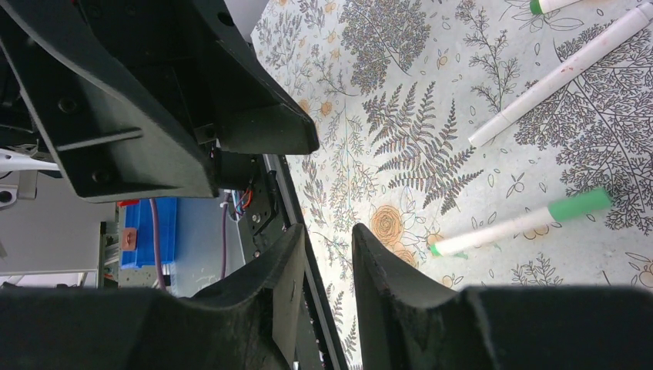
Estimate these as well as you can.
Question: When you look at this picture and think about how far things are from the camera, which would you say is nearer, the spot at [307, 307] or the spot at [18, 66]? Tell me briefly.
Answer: It looks like the spot at [18, 66] is nearer.

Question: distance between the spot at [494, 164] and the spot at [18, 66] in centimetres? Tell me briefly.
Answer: Estimated: 27.3cm.

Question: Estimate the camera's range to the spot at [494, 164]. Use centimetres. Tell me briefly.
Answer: I'd say 25.2cm.

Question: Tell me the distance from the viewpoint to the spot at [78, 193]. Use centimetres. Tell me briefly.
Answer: Its depth is about 13.5cm.

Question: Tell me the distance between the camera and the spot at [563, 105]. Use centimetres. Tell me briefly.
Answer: The spot at [563, 105] sits about 22.1cm away.

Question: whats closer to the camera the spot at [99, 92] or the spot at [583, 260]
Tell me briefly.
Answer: The spot at [99, 92] is nearer the lens.

